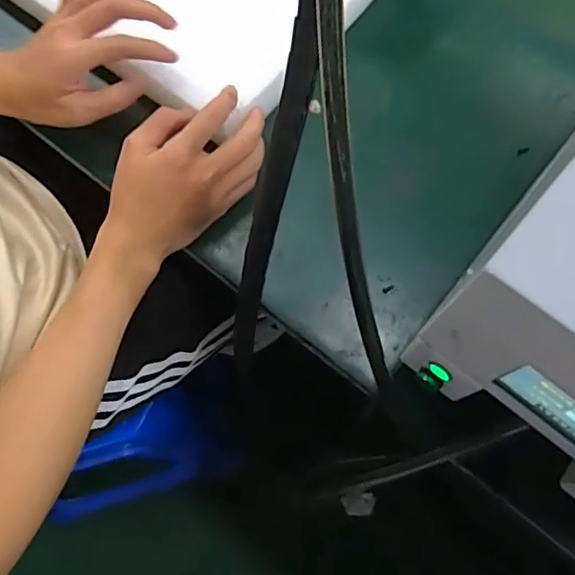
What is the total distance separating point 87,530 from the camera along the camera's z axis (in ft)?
4.350

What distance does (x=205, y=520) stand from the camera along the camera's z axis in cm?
136.3

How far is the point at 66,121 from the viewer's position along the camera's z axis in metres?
0.479

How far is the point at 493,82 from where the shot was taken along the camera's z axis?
1.709 ft

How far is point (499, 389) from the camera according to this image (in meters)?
0.355

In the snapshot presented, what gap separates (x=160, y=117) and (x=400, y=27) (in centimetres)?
25.4

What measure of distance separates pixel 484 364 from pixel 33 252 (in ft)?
1.310

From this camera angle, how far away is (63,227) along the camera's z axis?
555 mm

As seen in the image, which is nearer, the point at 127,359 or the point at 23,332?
the point at 23,332

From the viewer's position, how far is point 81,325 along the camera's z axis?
0.454 m

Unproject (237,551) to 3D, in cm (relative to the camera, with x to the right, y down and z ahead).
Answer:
(-11.5, 58.6, 133.1)

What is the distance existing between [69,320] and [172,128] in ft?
0.571

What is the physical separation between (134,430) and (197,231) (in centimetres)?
30.1

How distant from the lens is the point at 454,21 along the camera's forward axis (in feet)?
1.759

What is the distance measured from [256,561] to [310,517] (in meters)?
0.153

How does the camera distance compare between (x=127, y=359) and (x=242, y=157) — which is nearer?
(x=242, y=157)

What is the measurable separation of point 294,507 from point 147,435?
0.785 m

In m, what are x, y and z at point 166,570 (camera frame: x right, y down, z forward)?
(-0.266, 0.611, 1.297)

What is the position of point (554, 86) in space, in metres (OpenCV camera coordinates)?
(0.234, -0.178, 0.501)

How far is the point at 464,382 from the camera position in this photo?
0.389 meters
